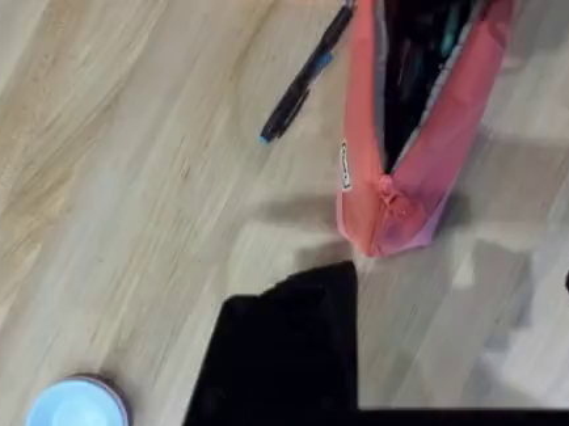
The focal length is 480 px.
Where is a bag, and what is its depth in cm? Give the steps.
Position in the image: (426, 43)
Edges: (344, 119), (476, 131)
Apparent size = sqrt((476 - 344)**2 + (131 - 119)**2) = 133 px
True size ~ 9.2 cm
Depth = focal length * true size / apparent size = 480 * 9.2 / 133 = 33.2 cm
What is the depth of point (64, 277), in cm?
40.0
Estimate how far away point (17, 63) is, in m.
0.404
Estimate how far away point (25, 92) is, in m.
0.403
